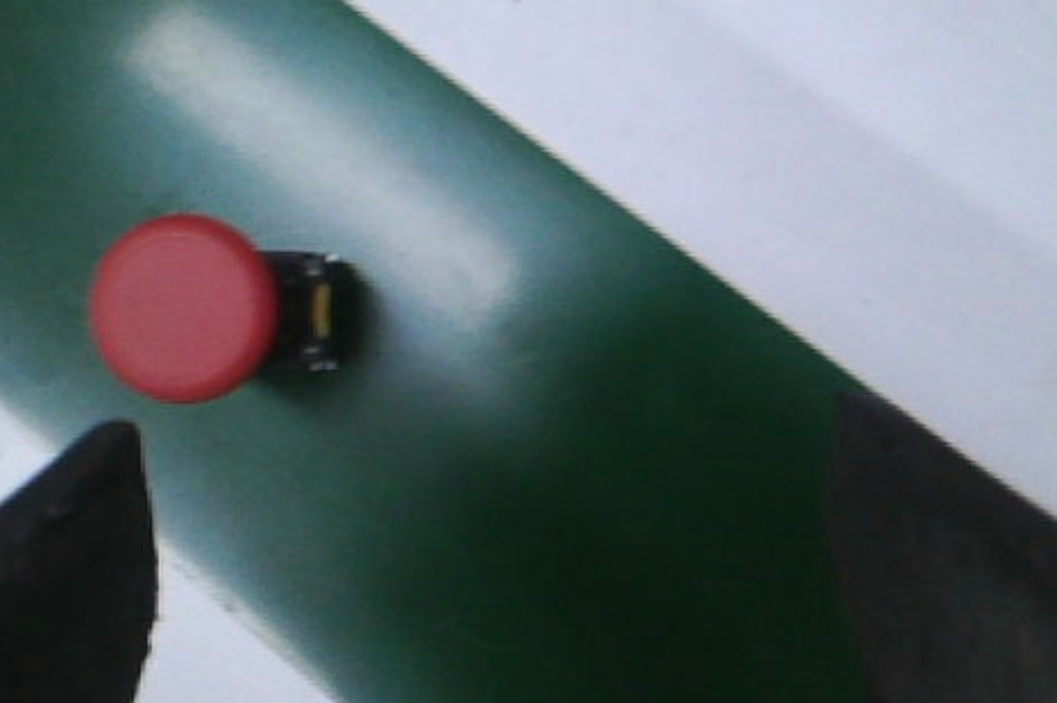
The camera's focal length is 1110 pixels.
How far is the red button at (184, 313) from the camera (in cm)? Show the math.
True size ~ 3.2 cm
Edges: (184, 216), (184, 402)
Size in pixels = 402 - 216 = 186 px
Distance = focal length * true size / size in pixels = 1110 * 3.2 / 186 = 19.1 cm
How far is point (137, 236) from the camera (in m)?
0.196
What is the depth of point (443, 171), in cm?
29.5
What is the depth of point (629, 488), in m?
0.280
